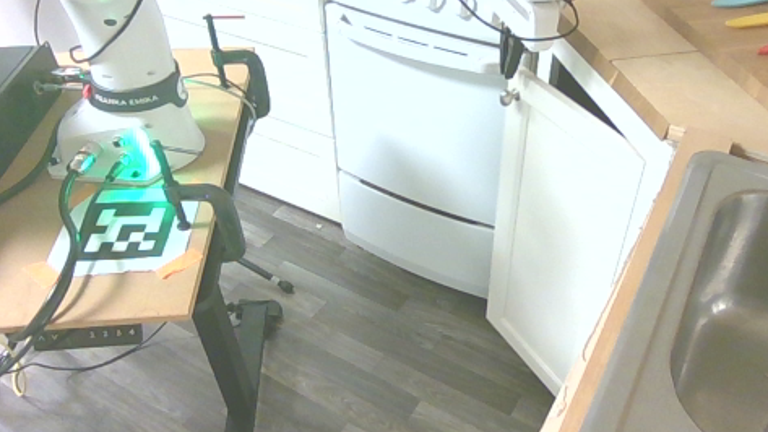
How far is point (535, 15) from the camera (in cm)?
97.5
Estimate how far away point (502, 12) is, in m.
1.085
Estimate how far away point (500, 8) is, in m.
1.089
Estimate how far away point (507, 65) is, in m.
1.119
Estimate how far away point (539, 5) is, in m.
0.977
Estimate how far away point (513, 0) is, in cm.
104.7
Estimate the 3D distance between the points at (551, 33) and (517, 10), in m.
0.076
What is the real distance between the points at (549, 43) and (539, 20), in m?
0.045
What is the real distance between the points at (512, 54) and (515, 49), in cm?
1.1
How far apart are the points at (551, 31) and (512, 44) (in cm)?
10.3
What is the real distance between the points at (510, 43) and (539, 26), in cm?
11.1
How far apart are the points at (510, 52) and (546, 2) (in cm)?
13.5
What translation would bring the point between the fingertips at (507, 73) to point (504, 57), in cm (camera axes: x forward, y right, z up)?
-2.3, -0.7, 2.5
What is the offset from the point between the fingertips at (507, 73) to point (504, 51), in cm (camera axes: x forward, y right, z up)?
-2.7, -0.8, 3.6
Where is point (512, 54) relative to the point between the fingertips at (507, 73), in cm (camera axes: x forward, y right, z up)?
-4.3, 0.5, 2.7
